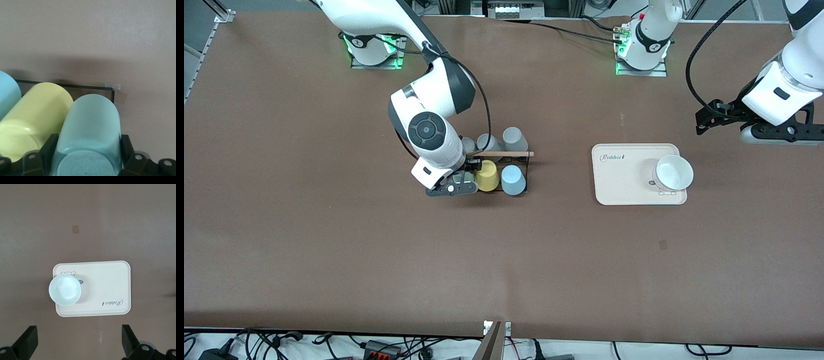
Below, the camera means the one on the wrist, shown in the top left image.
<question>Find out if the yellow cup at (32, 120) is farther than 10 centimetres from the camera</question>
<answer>yep</answer>
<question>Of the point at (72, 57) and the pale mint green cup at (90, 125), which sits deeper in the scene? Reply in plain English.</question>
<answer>That would be the point at (72, 57).</answer>
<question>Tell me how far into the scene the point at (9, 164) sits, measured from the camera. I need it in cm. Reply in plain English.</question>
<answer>Roughly 11.4 centimetres from the viewpoint.</answer>
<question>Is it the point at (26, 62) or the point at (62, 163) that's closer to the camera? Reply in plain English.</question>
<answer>The point at (62, 163) is closest.</answer>
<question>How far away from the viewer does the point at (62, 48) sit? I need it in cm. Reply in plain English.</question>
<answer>About 28.9 centimetres from the camera.</answer>
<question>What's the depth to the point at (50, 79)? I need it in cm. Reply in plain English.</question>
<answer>Estimated at 30.9 centimetres.</answer>
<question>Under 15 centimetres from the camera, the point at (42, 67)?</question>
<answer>nope</answer>
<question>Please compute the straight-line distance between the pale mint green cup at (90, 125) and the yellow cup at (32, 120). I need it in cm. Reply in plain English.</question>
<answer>Straight line: 6.1 centimetres.</answer>
